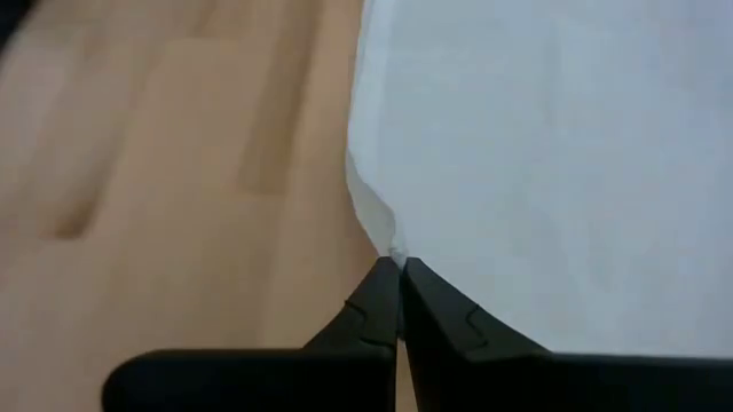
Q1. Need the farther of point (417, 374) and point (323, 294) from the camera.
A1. point (323, 294)

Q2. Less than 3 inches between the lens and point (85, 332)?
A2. no

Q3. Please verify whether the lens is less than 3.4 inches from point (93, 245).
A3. no

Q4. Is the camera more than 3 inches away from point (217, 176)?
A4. yes

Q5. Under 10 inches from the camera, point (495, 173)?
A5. yes

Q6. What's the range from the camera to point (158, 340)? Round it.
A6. about 6 inches

